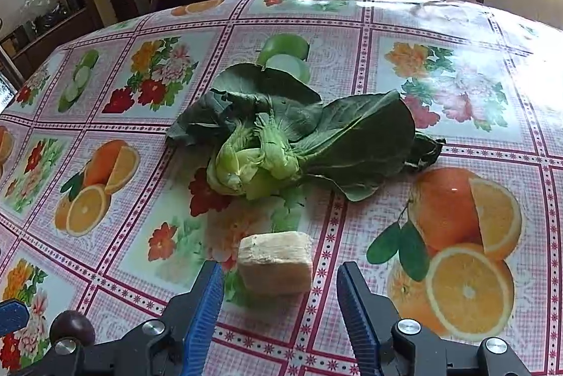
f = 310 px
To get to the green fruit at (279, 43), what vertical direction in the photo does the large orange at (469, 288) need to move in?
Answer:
Up.
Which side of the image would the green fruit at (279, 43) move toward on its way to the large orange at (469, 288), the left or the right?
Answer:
Right.
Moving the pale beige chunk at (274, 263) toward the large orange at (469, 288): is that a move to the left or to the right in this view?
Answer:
Right.
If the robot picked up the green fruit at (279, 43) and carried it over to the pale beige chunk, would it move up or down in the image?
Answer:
Down.
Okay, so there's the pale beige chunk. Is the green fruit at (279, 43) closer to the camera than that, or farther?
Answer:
Farther.
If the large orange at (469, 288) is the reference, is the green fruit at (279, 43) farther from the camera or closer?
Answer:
Farther.
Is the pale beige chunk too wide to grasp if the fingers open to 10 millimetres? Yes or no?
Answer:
Yes.
